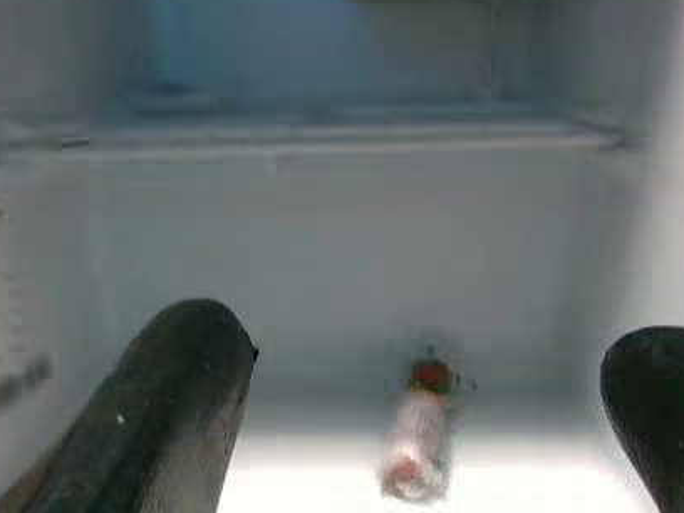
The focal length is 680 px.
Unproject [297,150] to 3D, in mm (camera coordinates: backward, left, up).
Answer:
(-360, 23, 55)

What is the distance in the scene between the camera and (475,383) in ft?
1.503

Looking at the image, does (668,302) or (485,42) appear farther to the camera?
(485,42)

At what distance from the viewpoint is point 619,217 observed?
13.35 inches

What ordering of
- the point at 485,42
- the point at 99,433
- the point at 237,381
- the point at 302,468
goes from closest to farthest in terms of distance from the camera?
1. the point at 99,433
2. the point at 237,381
3. the point at 302,468
4. the point at 485,42

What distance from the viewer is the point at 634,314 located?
0.317m

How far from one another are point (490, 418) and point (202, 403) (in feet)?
1.212

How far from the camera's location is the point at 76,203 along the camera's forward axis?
44.9 centimetres

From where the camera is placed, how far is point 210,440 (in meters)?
0.083

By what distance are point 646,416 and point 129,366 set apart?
0.067 meters

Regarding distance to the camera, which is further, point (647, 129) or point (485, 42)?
point (485, 42)

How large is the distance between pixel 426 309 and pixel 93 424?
402 millimetres

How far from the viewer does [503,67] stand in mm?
538

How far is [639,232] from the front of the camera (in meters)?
0.310

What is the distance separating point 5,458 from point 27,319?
7.9cm

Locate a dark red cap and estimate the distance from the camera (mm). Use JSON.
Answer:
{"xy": [431, 376], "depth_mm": 435}

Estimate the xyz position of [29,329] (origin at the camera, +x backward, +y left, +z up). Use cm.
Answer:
(-40.6, 18.3, -4.3)

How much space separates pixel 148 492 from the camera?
0.205 ft
